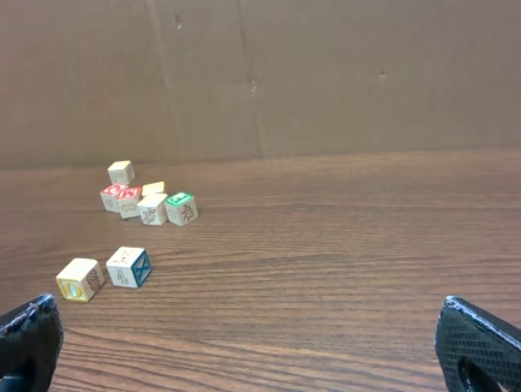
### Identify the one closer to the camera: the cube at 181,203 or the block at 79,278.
The block

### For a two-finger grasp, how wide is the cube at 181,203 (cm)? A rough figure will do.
Approx. 4 cm

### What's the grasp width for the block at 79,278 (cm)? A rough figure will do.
Approx. 5 cm

